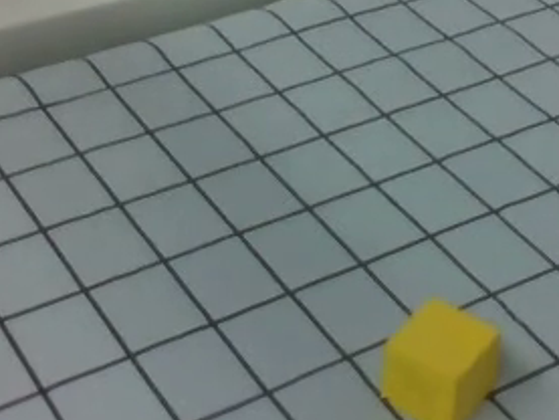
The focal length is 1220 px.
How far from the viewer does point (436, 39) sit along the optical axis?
70.4 cm

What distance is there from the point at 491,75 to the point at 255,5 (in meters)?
0.209

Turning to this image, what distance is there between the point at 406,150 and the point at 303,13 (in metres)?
0.148

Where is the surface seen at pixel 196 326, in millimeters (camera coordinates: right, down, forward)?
(-35, 50, 518)

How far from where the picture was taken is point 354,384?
0.490 m

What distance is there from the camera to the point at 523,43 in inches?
27.63

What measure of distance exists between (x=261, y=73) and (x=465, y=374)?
276 mm

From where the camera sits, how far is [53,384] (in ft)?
1.615

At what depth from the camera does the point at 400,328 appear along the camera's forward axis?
0.474m

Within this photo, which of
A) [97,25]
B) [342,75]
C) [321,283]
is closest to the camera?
[321,283]

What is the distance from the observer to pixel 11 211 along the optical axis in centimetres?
58.1

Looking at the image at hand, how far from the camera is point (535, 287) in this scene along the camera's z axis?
1.741ft

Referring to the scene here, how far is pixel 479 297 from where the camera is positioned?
528 mm

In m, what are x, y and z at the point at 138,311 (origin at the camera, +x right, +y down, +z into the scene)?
(-0.061, 0.044, 0.526)

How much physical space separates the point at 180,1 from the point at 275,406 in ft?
1.252

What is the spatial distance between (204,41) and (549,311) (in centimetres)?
28.2

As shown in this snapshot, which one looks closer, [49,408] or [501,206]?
[49,408]

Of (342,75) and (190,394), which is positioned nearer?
(190,394)

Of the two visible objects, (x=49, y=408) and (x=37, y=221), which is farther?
(x=37, y=221)

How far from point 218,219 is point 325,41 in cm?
17.1

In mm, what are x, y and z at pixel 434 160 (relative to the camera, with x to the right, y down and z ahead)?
(78, -25, 611)

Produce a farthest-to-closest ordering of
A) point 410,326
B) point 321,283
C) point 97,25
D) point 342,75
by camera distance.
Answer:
point 97,25 → point 342,75 → point 321,283 → point 410,326

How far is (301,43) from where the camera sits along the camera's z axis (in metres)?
0.700
